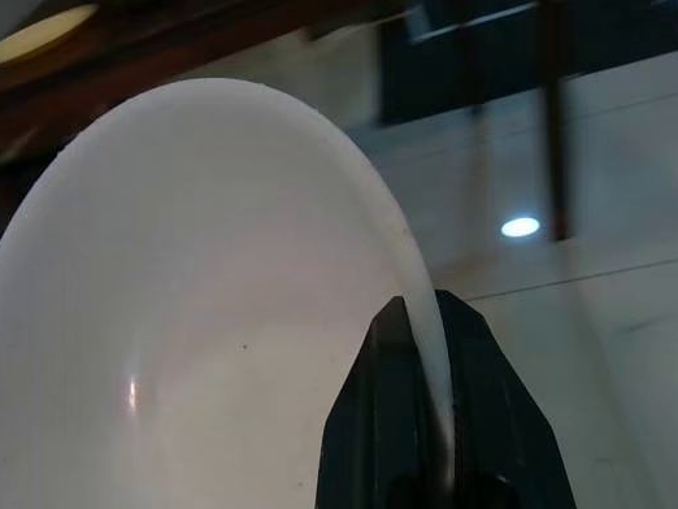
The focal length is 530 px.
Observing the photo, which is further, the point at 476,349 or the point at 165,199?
the point at 165,199

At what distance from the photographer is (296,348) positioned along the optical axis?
133mm

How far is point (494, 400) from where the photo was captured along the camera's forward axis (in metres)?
0.071

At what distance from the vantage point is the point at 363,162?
0.090m

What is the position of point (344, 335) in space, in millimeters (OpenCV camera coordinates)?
(1, 19, 124)

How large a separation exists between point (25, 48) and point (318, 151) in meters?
0.984

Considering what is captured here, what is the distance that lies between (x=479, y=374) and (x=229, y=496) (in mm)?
86

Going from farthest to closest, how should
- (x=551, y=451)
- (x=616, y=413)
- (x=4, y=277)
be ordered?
(x=616, y=413) → (x=4, y=277) → (x=551, y=451)

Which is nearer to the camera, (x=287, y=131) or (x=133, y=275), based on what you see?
(x=287, y=131)

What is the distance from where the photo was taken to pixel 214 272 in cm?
14.7

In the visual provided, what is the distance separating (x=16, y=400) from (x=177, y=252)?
0.194 feet

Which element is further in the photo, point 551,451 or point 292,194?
point 292,194

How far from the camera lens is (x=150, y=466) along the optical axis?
0.485 ft

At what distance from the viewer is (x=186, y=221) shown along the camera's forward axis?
0.144 m

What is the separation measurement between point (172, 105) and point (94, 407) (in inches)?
3.55

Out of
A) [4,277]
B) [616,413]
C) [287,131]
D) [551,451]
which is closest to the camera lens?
[551,451]

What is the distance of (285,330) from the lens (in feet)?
0.446

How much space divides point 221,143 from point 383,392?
7.7cm

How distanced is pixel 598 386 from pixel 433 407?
0.891m

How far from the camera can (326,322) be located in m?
0.128

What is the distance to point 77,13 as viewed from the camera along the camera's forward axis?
907 millimetres

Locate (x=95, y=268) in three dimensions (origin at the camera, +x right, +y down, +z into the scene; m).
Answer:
(-0.068, 0.004, 0.151)

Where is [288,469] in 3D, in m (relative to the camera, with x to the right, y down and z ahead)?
(-0.012, 0.050, 0.126)
